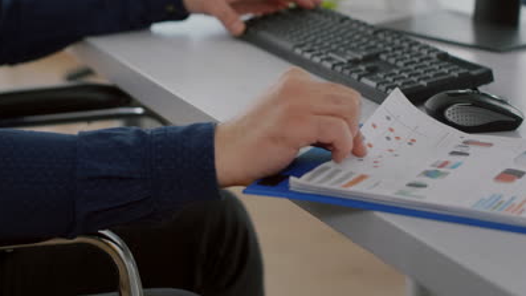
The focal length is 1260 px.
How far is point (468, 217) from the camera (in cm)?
109.9
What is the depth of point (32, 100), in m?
1.664
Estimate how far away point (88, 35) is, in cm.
181.2
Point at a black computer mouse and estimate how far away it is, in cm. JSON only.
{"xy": [473, 110], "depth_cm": 130.4}
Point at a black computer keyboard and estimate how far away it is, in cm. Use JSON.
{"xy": [362, 53], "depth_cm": 155.0}
